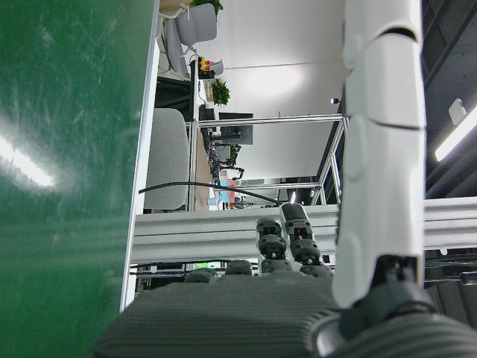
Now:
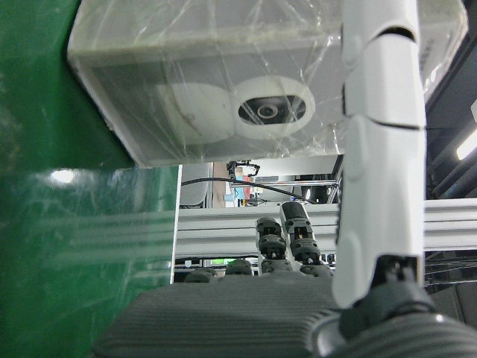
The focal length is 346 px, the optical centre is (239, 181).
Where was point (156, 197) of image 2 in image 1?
[106, 202]
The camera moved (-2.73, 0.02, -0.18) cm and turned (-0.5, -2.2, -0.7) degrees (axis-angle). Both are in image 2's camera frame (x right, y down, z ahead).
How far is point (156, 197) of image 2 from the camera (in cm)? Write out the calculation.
Match in image 1: (106, 202)
Lens distortion: small
With the camera's turn undone = (106, 202) rotated by (0.5, 2.2, 0.7) degrees = (121, 197)
Disparity in x = 121 - 156 = -35 px
Pixels from centre = 121 - 239 = -118 px
Depth = (focal length * move right - pixels from centre * move ahead) / disparity = (346 * (-2.73) - (-118) * (-0.18)) / (-35) = (-944.58 - 21.24) / (-35) = -965.82 / (-35) = 27.6 cm
